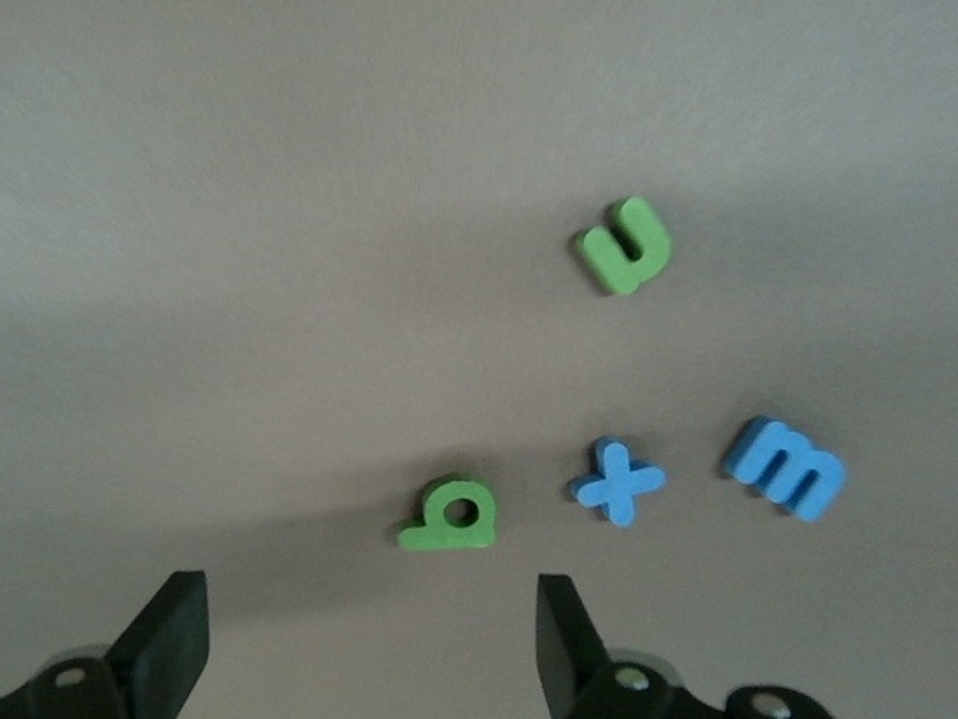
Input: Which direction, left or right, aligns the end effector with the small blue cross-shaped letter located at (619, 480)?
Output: right
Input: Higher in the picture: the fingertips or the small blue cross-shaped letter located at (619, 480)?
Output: the small blue cross-shaped letter located at (619, 480)
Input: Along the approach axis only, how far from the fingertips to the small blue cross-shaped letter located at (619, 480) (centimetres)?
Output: about 6.1 centimetres
